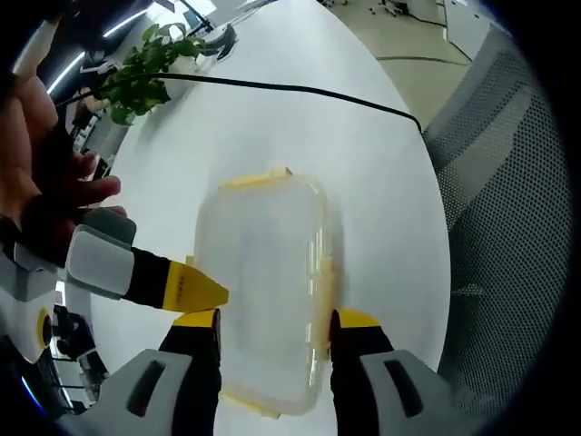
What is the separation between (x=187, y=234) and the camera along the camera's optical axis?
0.260 metres

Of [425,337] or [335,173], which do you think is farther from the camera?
[335,173]

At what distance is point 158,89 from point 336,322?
658mm

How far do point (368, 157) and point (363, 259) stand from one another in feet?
0.344

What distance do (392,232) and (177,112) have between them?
1.956 ft

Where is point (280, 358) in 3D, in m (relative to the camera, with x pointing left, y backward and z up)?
(0.007, -0.164, -0.143)

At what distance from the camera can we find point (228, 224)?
0.231 meters

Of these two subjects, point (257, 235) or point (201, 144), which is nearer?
point (257, 235)

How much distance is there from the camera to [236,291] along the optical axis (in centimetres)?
20.3

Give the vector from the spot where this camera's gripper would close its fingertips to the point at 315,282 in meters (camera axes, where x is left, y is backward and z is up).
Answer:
(-0.029, -0.048, -0.008)

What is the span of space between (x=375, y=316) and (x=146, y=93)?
688mm

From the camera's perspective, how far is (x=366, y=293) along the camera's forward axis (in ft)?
0.499

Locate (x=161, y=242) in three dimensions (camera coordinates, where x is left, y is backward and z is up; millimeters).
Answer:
(223, -288, -40)

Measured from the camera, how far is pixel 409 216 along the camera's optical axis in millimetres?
153

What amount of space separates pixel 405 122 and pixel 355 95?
0.079 m

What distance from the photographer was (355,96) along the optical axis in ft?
0.684

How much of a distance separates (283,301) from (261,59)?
48.8cm

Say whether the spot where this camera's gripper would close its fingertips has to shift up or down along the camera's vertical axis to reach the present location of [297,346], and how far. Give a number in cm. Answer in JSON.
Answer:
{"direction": "down", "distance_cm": 7.4}

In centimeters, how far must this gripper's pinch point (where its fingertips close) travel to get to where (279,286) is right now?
6.4

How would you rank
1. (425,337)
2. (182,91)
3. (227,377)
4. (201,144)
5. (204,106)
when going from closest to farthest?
(425,337) < (227,377) < (201,144) < (204,106) < (182,91)

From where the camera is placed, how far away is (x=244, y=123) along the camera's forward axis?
274mm

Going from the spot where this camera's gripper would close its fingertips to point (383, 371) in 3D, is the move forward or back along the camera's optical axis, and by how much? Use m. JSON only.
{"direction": "back", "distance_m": 0.078}

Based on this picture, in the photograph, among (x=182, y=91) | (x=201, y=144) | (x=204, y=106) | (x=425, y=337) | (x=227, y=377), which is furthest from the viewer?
(x=182, y=91)

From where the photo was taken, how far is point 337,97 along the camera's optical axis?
0.219 m

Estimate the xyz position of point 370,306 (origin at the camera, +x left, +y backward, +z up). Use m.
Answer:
(-0.074, -0.147, -0.076)

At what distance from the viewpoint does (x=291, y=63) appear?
0.283 meters

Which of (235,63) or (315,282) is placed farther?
(235,63)
